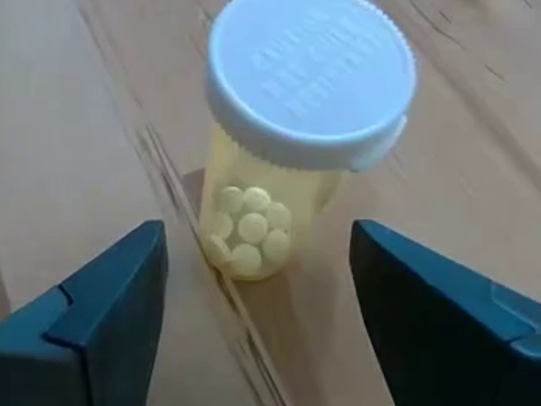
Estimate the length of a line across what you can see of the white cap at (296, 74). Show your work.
Physical size ~ 2.5 cm
Edge pixels: (211, 67), (415, 84)
Apparent size = sqrt((415 - 211)**2 + (84 - 67)**2) = 205 px
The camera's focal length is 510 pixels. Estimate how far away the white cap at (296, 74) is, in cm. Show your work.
Depth = focal length * physical size / apparent size = 510 * 2.5 / 205 = 6.2 cm
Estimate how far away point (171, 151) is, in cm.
12.2
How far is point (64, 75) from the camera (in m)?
0.130
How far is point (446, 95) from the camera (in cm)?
13.8
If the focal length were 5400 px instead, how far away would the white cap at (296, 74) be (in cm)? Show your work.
Depth = focal length * physical size / apparent size = 5400 * 2.5 / 205 = 65.9 cm
